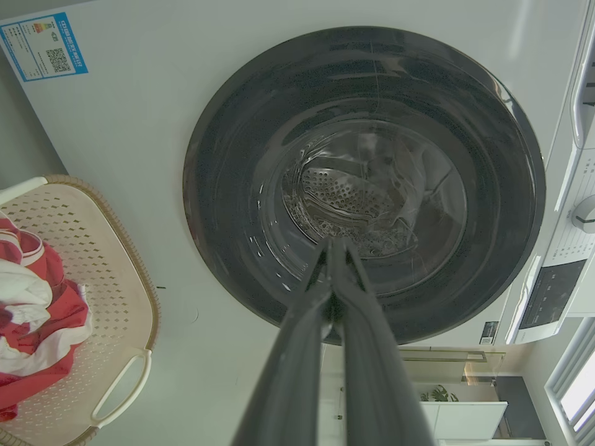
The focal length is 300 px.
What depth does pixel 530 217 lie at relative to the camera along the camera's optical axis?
344 millimetres

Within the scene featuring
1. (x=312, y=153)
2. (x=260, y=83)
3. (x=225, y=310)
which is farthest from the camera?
(x=225, y=310)

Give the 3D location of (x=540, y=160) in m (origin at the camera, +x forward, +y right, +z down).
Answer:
(0.313, 0.275, -0.072)

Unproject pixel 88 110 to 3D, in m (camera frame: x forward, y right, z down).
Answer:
(0.431, -0.280, -0.151)

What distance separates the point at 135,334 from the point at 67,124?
12.74 inches

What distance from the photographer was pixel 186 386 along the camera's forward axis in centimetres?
84.2

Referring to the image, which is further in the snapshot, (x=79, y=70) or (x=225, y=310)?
(x=225, y=310)

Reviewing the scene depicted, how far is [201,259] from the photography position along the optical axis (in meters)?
0.525

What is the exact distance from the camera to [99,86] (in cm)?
41.3

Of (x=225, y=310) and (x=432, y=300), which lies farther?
(x=225, y=310)

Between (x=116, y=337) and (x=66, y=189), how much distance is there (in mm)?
244

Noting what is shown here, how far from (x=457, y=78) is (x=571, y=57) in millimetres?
135

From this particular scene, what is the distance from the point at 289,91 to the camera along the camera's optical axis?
14.03 inches

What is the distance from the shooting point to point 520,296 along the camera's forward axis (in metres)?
0.475

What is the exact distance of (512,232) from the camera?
14.45 inches

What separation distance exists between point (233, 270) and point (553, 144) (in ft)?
1.570

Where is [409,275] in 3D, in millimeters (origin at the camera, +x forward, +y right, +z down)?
(487, 187, 88)

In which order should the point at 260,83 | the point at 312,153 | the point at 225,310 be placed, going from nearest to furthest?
the point at 260,83 → the point at 312,153 → the point at 225,310

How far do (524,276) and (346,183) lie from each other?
0.330 meters

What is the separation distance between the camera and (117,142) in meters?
0.446

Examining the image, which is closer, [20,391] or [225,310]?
[20,391]

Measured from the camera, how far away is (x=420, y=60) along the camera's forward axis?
0.306 meters

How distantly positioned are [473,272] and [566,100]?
24.8 cm
